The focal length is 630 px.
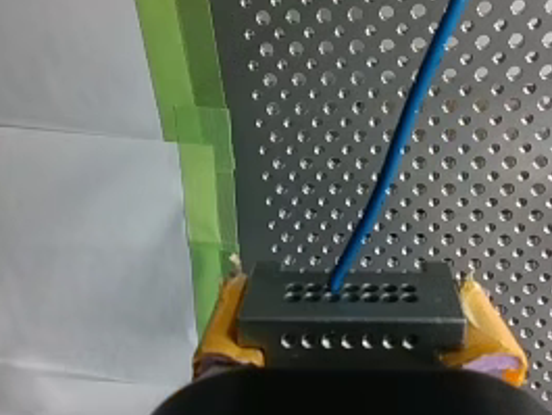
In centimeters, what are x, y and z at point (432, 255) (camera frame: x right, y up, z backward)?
(11.6, -3.6, -45.7)

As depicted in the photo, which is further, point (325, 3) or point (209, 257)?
point (209, 257)

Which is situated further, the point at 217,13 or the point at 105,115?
the point at 105,115

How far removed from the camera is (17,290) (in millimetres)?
581

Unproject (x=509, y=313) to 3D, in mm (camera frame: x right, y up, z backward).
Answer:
(177, -81, -462)

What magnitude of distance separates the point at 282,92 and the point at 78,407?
0.39 metres

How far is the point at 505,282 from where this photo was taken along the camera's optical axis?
451mm

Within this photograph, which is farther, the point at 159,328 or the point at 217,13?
the point at 159,328

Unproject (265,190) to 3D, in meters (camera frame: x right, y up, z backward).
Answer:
(-0.008, 0.012, -0.464)

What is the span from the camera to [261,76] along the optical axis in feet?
1.40

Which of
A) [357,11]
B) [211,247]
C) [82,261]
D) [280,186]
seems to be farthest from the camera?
[82,261]

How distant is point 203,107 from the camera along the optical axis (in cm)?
44.8

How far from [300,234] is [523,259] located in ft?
0.54

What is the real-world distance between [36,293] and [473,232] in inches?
14.97

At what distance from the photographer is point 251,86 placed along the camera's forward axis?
0.43 m

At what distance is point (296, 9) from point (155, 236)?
0.21 meters

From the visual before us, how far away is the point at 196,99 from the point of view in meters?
0.45

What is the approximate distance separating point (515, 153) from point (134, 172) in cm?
27.8

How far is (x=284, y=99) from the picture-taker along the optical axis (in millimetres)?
431

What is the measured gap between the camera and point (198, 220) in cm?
48.9

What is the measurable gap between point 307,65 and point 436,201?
0.13 m

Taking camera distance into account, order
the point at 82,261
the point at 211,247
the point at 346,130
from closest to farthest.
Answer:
the point at 346,130 → the point at 211,247 → the point at 82,261

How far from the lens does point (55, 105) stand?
47.8 centimetres
